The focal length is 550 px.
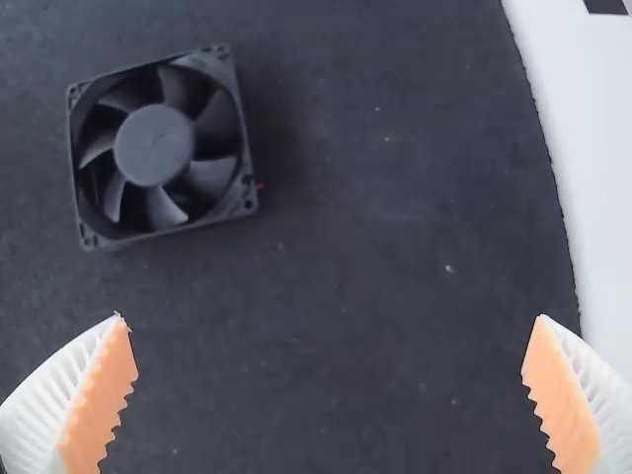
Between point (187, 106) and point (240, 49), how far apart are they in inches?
2.20

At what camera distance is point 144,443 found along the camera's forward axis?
0.279 metres

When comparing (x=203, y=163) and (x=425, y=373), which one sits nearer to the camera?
(x=203, y=163)

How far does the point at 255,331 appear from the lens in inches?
11.18

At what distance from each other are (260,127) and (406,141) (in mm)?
80

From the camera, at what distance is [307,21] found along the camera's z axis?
0.961 ft

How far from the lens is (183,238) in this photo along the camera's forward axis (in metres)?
0.283

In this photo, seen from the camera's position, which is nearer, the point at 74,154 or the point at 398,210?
the point at 74,154

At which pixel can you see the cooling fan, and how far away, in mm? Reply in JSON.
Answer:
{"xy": [159, 159], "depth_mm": 253}

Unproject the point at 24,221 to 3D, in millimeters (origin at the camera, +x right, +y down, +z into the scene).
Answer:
(-177, -16, 277)

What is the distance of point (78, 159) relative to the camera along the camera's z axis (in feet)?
0.826

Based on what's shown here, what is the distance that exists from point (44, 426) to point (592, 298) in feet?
0.993

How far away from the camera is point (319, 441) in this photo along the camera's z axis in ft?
0.935

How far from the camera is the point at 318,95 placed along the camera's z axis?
11.45 inches

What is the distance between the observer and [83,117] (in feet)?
0.829

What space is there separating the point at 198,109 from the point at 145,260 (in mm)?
86

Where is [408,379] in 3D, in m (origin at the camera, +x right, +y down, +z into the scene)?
(0.046, 0.072, 0.289)
